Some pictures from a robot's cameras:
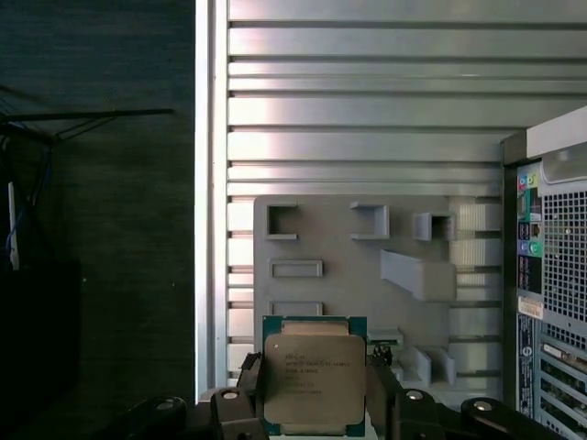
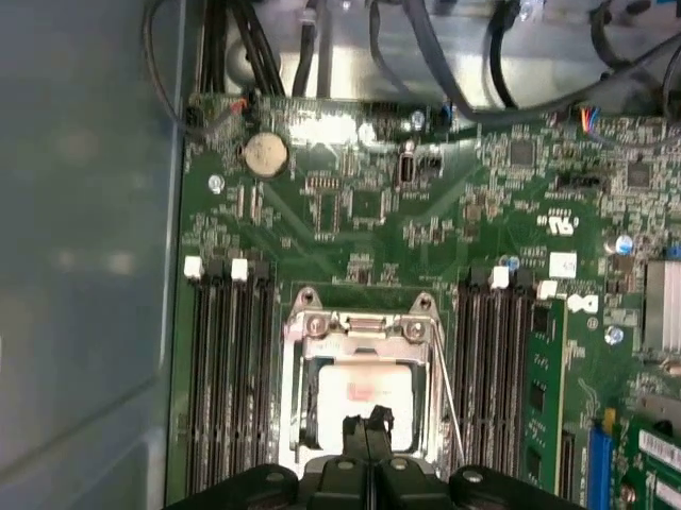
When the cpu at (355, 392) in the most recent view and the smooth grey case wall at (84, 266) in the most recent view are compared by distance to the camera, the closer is the smooth grey case wall.
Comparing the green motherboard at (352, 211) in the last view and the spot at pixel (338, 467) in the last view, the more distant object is the green motherboard at (352, 211) in the last view.
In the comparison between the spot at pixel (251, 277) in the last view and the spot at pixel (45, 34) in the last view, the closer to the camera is the spot at pixel (45, 34) in the last view.
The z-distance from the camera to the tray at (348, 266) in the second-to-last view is 40.4 centimeters.
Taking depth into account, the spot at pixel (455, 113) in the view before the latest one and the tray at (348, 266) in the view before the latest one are 21.1 centimeters apart.
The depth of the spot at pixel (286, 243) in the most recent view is 20.3 centimeters.
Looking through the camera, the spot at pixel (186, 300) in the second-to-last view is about 124.1 centimeters away.
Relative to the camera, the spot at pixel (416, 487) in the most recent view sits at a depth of 9.6 centimeters.
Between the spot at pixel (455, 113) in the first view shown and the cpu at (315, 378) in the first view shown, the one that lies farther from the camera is the spot at pixel (455, 113) in the first view shown.
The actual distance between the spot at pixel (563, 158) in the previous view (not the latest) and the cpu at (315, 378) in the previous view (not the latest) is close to 32.1 centimeters.
